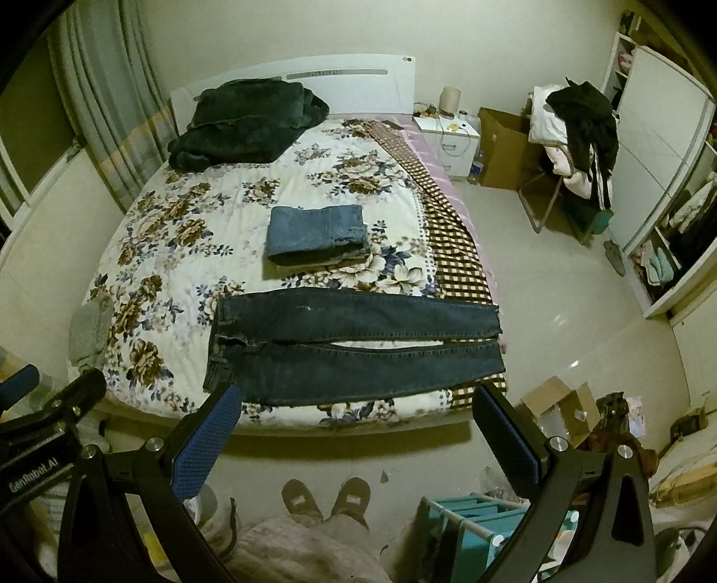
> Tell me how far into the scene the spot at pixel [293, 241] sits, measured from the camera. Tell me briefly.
0.752 meters.
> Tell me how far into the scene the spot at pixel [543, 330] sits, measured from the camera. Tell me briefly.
1.323 meters.
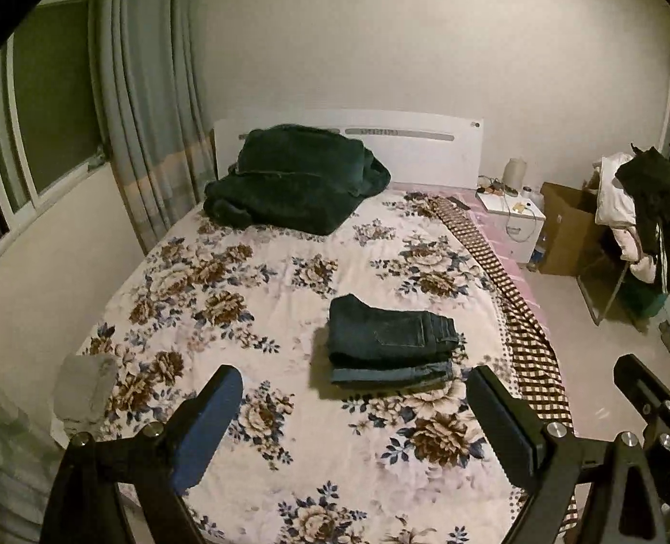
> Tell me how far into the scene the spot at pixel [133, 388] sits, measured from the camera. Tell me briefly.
0.700 meters.
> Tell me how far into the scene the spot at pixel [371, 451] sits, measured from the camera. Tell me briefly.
0.596 meters.
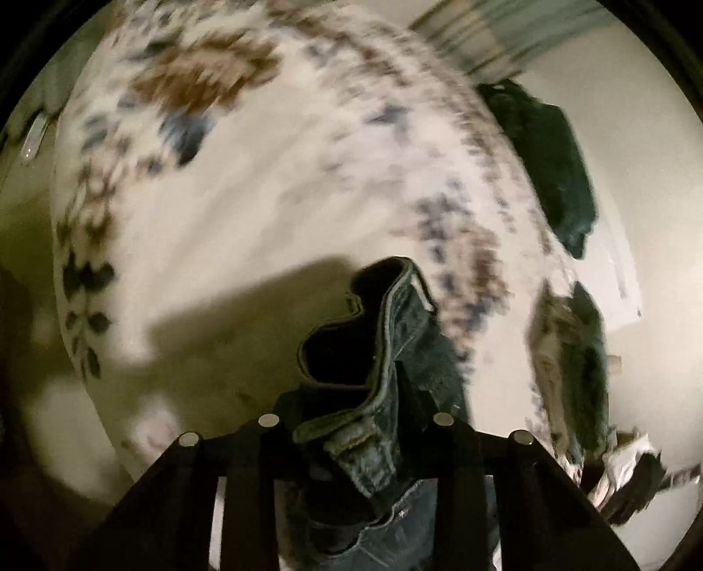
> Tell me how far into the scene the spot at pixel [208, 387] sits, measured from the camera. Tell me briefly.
0.134 meters.
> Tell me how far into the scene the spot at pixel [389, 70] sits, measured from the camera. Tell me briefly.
0.386 meters.
